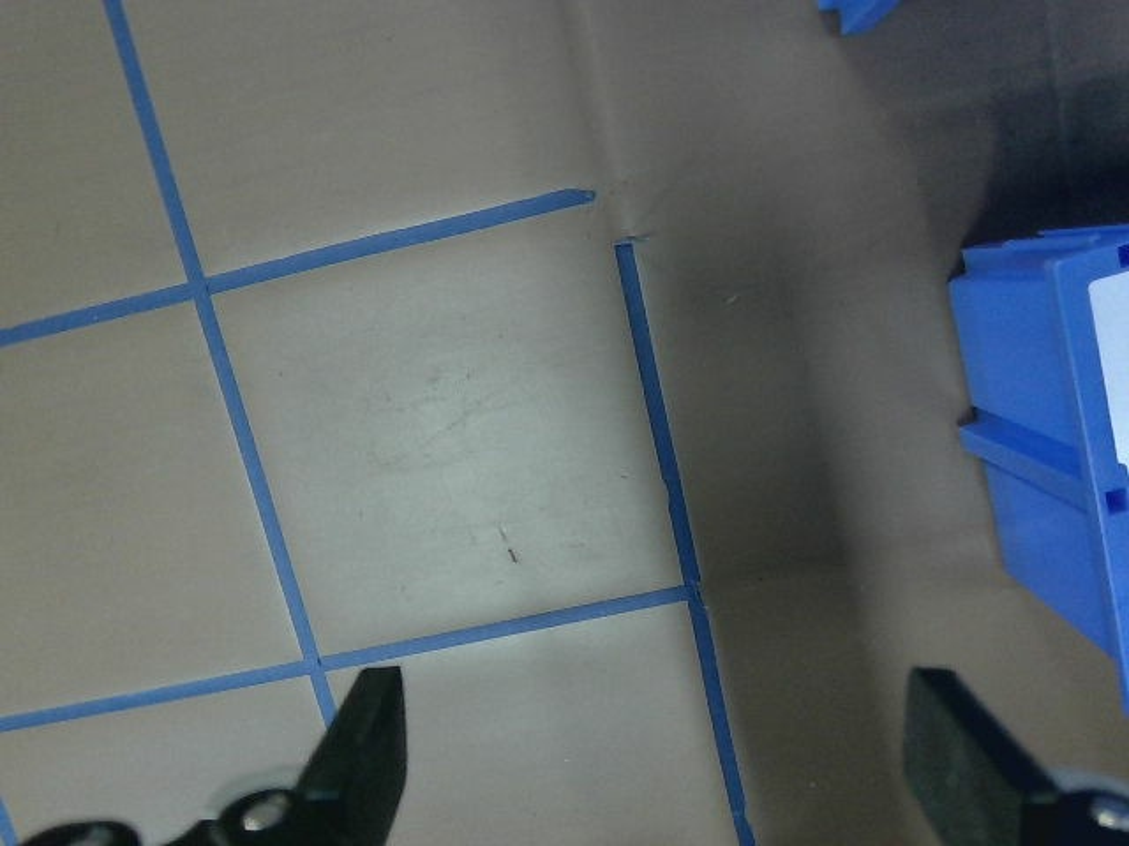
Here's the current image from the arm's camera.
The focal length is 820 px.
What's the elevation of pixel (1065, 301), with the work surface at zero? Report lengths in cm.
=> 12.3 centimeters
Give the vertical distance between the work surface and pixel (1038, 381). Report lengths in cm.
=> 8.0 centimeters
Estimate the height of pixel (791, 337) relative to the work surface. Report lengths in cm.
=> 0.0 centimeters
